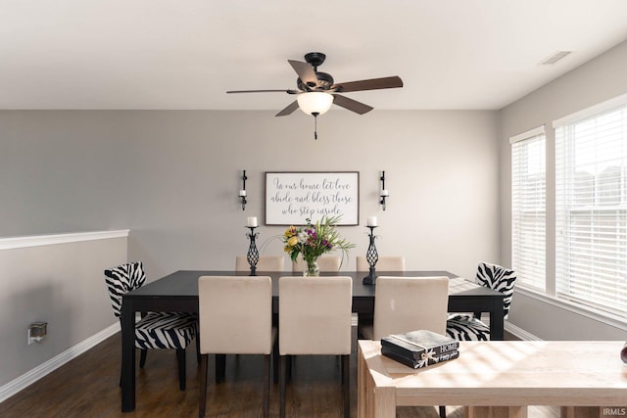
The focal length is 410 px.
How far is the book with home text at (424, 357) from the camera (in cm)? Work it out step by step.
Edge pixels: (381, 354), (459, 352)
True size ≈ 27.9 cm
Apparent size = √((459 - 381)² + (354 - 352)²) = 78 px
Distance = focal length · true size / apparent size = 410 · 27.9 / 78 = 146.7 cm
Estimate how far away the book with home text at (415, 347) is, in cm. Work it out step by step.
Edge pixels: (389, 350), (454, 339)
True size ≈ 24.7 cm
Apparent size = √((454 - 389)² + (350 - 339)²) = 66 px
Distance = focal length · true size / apparent size = 410 · 24.7 / 66 = 153.4 cm
